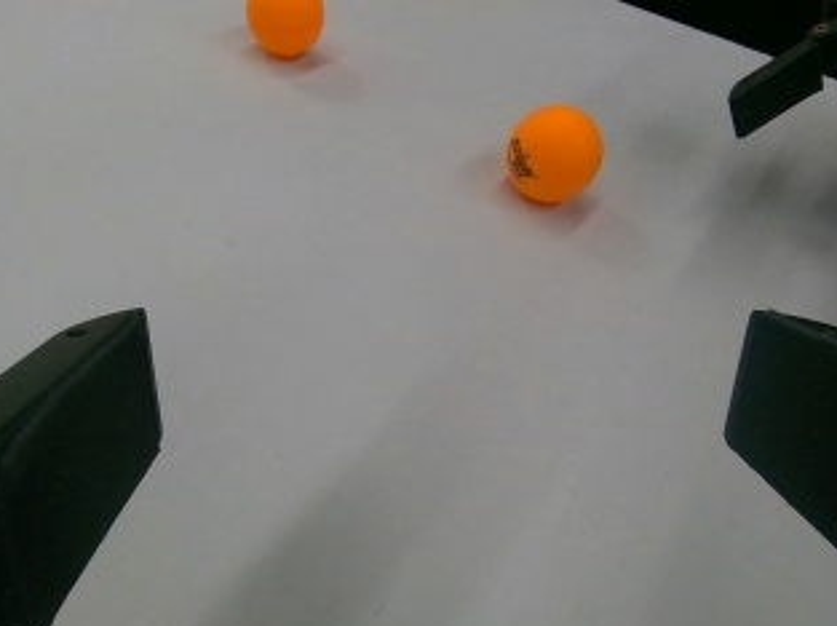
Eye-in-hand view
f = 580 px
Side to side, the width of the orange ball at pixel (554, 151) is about 4 centimeters.
